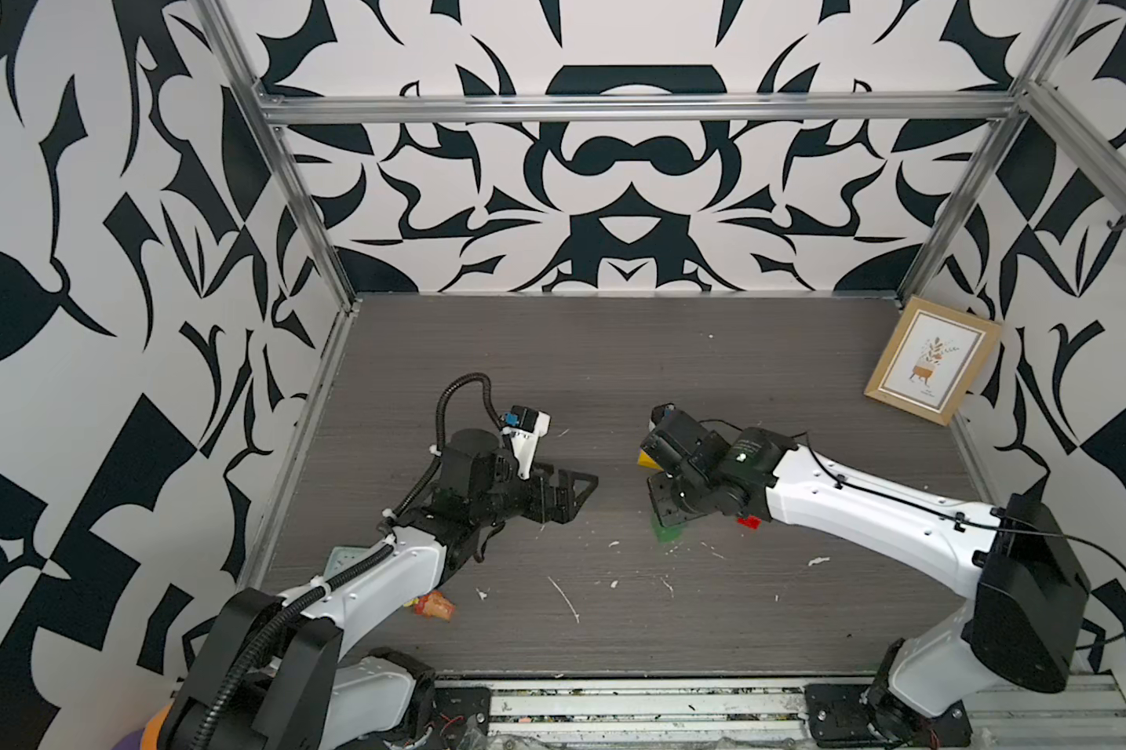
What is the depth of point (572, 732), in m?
0.748
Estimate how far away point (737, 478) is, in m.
0.571
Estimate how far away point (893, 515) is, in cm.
49.3
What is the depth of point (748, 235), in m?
1.164
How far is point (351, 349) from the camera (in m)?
1.197
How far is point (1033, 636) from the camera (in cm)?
42.0
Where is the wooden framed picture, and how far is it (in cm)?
(933, 361), 101.4 cm
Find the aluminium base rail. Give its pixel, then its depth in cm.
(528, 717), 76.8 cm
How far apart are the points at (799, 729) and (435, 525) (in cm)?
53.6
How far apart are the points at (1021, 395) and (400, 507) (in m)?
0.951
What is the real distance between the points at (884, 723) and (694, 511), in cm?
31.3
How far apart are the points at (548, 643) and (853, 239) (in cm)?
92.5
